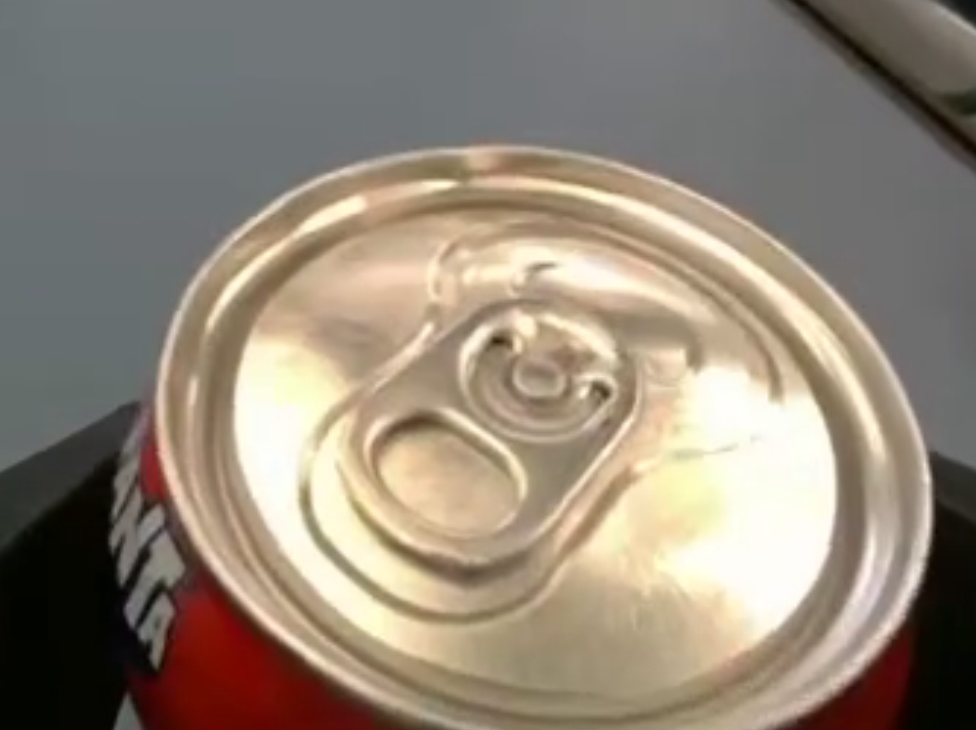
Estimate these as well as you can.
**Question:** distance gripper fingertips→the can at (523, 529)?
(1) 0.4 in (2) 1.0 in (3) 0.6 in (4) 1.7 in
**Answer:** (4) 1.7 in

